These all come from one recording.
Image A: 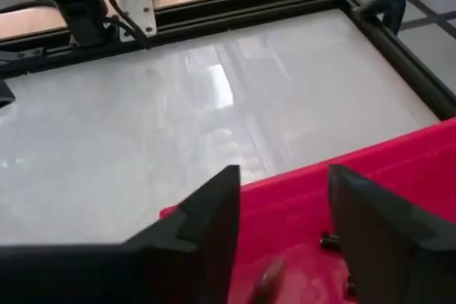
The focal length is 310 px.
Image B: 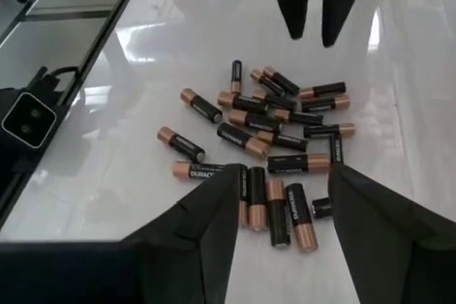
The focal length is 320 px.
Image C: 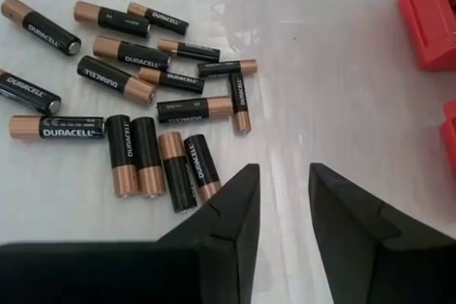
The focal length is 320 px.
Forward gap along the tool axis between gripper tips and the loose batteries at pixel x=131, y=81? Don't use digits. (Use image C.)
ten centimetres

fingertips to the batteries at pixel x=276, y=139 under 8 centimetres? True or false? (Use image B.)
false

